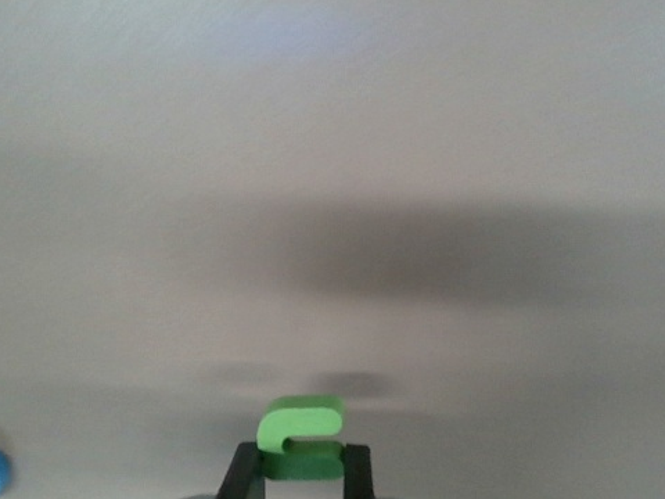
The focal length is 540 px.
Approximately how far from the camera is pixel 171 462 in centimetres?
19.5

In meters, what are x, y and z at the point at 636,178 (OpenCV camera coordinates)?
(0.095, -0.022, 0.167)

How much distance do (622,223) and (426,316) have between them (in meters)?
0.070

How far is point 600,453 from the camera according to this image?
19.2cm

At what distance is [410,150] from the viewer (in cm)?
16.5

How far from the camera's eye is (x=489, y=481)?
0.196 meters

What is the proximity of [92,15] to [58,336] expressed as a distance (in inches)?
4.04

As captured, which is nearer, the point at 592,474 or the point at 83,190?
the point at 83,190

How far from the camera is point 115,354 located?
18.4 centimetres

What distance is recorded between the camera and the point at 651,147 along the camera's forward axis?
0.164 metres

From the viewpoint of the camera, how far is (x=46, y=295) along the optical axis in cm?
17.9

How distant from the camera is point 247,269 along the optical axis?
17.6cm

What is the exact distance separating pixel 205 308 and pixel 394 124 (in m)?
0.085

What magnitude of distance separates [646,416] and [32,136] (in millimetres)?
228

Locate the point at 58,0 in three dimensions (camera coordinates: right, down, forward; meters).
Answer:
(-0.078, -0.071, 0.157)

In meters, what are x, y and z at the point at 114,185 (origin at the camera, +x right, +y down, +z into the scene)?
(-0.068, -0.020, 0.170)

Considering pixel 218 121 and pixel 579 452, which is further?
pixel 579 452

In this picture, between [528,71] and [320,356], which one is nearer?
[528,71]

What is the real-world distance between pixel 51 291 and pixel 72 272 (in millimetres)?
11

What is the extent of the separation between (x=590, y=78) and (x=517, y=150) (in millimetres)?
29

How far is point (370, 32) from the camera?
0.157 metres
